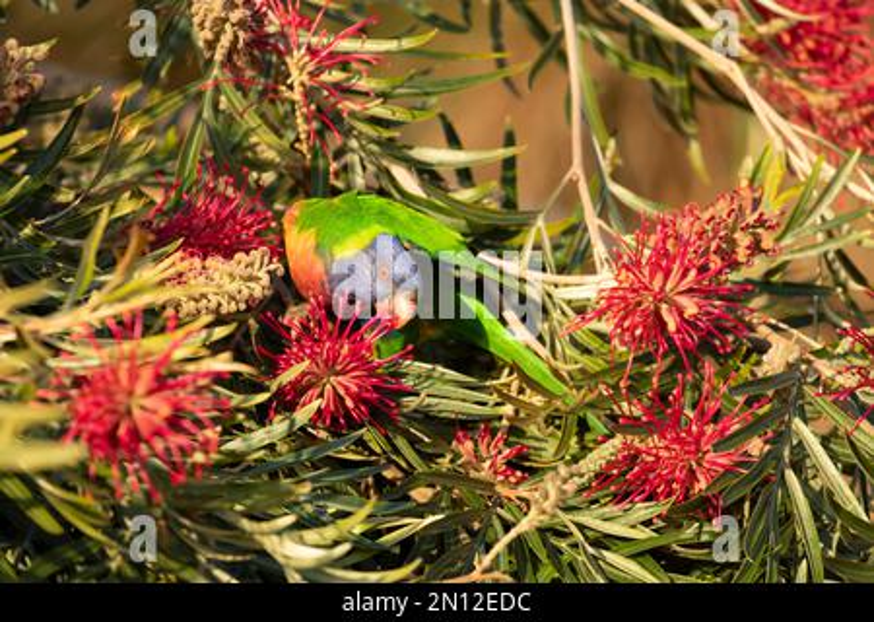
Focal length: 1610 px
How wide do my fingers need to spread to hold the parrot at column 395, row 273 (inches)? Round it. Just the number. 3
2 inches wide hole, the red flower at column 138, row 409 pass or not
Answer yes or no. No
